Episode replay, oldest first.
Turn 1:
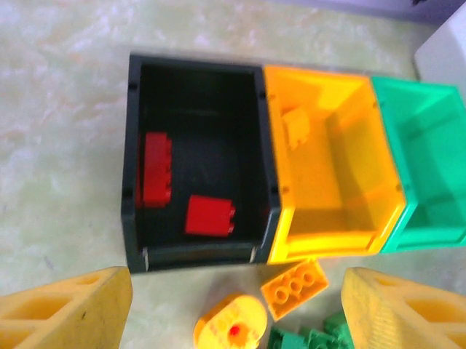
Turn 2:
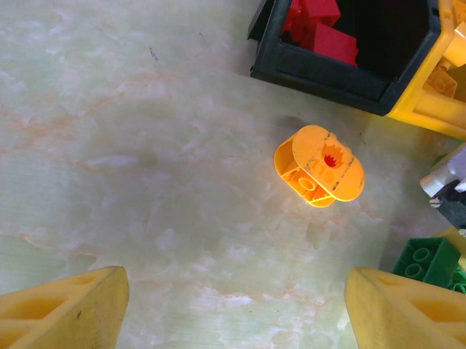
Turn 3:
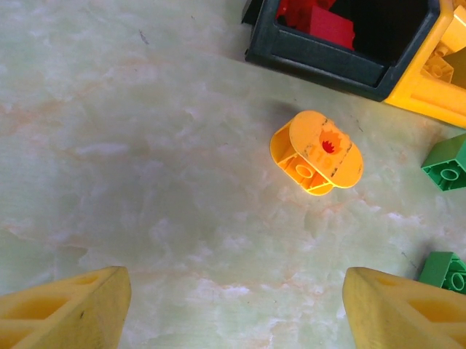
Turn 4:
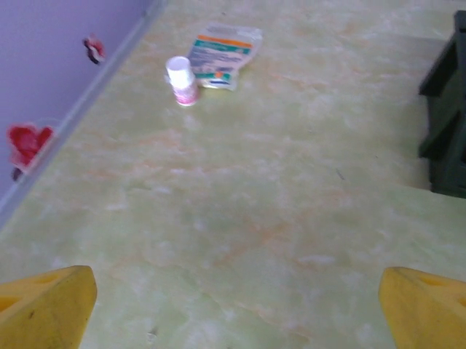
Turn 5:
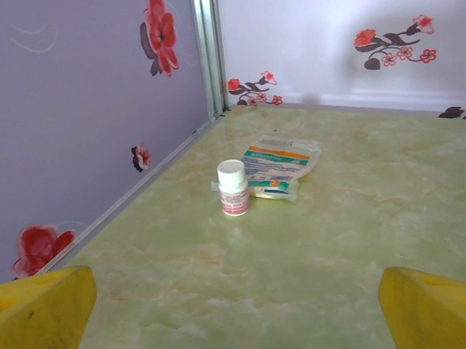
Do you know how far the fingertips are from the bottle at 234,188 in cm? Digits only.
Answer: 17.2
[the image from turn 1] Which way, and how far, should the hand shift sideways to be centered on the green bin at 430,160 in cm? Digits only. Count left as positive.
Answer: -24.1
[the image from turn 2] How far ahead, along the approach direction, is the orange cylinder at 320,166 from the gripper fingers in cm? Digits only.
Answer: 10.8
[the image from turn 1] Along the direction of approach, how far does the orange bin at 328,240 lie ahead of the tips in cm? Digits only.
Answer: 13.6
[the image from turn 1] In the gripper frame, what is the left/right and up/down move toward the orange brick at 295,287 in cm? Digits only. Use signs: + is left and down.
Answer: (-5.6, 15.5)
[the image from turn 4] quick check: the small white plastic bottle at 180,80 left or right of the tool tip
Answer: left
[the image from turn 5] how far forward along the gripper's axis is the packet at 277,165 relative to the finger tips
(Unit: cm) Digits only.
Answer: 23.6
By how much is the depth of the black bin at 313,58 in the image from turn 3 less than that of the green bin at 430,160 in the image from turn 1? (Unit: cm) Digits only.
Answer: 15.2
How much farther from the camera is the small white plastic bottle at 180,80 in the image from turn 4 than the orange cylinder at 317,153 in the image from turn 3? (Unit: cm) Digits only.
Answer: 12.1
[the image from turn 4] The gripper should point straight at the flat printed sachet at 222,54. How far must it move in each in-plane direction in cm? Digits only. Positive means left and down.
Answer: (2.2, -2.6)
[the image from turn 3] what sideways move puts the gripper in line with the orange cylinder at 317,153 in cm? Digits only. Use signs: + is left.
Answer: -5.3
